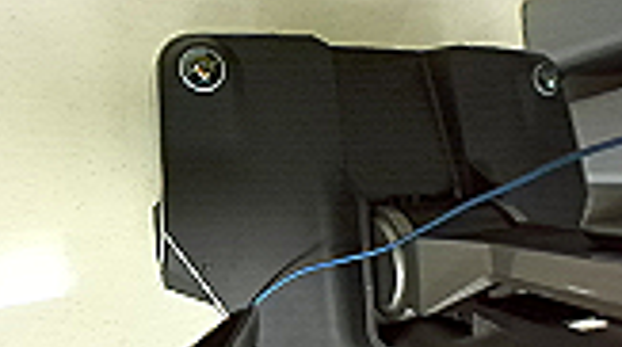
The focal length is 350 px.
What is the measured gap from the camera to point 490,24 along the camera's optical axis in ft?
3.00

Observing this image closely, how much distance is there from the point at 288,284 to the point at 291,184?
0.12 m

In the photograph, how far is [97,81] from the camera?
64.1 cm

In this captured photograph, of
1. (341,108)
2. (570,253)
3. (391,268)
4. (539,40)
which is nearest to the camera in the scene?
(570,253)

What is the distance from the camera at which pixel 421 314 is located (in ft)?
1.12

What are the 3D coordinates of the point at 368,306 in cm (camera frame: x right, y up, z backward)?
(6.3, -14.7, -38.0)

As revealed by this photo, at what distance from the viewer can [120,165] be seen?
641 mm

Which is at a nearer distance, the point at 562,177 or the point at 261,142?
the point at 261,142

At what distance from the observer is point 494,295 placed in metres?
0.30

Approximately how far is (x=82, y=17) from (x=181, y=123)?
426 mm

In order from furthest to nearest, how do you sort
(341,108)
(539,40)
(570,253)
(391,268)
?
(539,40) → (341,108) → (391,268) → (570,253)

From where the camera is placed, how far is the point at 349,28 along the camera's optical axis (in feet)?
2.61

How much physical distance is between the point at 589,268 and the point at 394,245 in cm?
16.4

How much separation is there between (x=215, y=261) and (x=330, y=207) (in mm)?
148

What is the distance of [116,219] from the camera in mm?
633

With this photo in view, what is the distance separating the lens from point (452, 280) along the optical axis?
0.31 meters

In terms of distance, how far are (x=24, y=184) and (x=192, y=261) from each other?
42.9cm

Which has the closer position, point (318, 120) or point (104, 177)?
point (318, 120)

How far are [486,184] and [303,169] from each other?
272 millimetres

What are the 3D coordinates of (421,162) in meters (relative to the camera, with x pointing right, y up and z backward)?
(0.163, 0.017, -0.513)

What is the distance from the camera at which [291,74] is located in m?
0.45

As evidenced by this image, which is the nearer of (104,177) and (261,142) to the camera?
(261,142)

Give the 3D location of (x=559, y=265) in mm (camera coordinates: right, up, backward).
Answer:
(162, -60, -227)
